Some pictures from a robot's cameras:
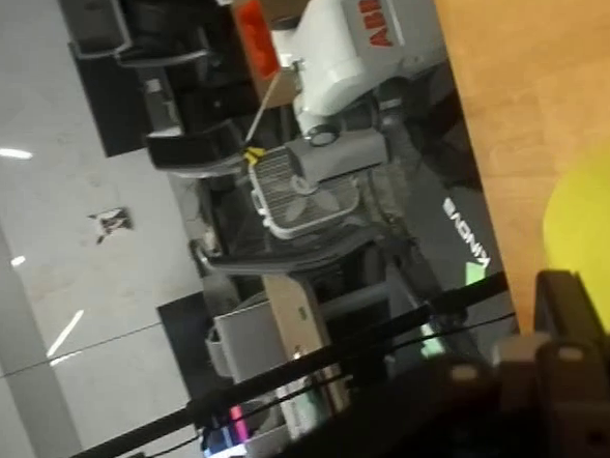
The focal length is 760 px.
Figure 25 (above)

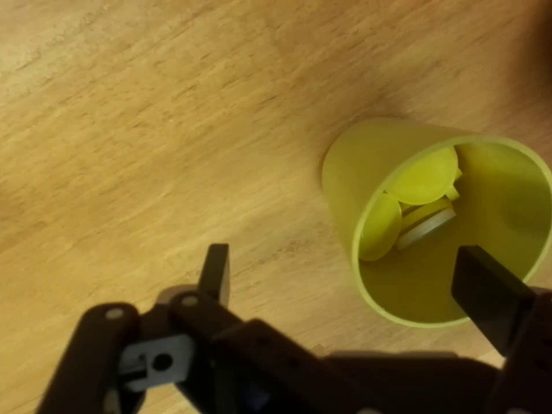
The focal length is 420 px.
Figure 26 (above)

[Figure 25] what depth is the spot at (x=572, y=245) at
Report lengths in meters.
0.17 m
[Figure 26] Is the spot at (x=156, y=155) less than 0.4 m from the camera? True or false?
True
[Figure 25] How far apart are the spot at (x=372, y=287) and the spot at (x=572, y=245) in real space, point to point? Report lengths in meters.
2.39 m
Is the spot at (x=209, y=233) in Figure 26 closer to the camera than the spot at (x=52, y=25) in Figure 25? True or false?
True
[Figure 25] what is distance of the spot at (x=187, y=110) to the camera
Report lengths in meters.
5.61 m
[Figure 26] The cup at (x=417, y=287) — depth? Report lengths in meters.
0.18 m
